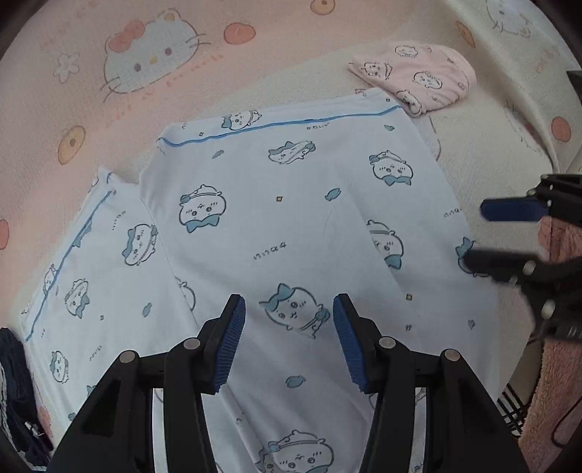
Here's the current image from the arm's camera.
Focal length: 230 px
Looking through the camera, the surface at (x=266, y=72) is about 0.242 m away.
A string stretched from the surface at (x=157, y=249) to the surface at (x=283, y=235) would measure 0.100 m.
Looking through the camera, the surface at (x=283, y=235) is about 0.158 m away.
